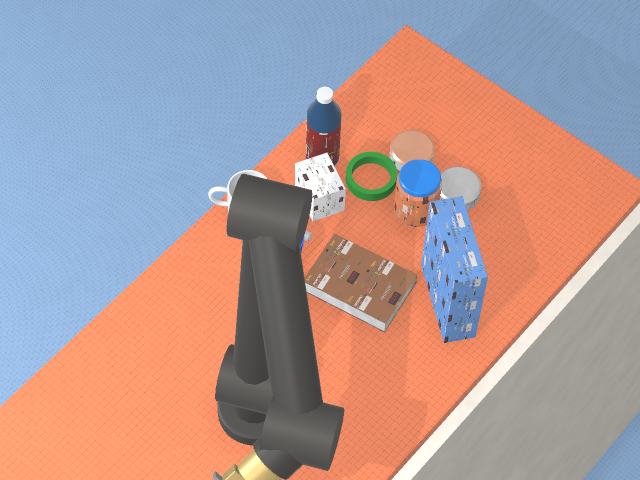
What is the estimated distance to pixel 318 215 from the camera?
313.7 centimetres

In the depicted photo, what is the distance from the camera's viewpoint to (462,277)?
2838 mm

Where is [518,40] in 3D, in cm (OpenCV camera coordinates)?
(51.3, -51.5, 431.5)

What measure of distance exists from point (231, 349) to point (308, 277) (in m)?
0.29

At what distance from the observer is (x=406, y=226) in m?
3.15

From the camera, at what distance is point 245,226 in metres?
2.52

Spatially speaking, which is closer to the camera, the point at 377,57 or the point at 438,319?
the point at 438,319

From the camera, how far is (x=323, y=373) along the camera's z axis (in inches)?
117.30

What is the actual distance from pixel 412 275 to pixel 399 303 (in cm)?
5.8

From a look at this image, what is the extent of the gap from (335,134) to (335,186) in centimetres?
10.2

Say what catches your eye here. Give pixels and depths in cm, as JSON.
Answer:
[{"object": "jar", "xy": [416, 191], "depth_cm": 305.1}, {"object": "book", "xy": [359, 282], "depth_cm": 304.1}]

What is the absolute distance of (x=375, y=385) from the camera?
2.97 m

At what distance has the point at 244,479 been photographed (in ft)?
8.43

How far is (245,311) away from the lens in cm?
267.4

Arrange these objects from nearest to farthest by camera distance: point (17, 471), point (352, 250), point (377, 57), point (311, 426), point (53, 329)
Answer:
point (311, 426), point (17, 471), point (352, 250), point (377, 57), point (53, 329)

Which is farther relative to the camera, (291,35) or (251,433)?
(291,35)

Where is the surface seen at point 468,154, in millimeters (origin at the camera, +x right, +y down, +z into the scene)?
(288, -166, 3236)

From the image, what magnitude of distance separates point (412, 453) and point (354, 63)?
1.58 meters
